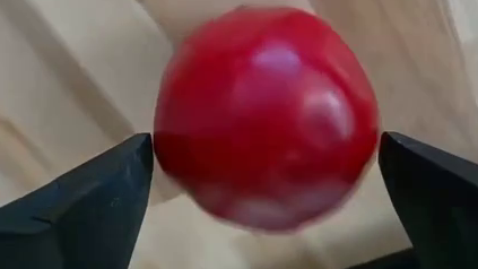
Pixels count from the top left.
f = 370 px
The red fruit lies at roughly 9.1 cm from the camera.
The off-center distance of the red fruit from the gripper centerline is 0.4 cm left.
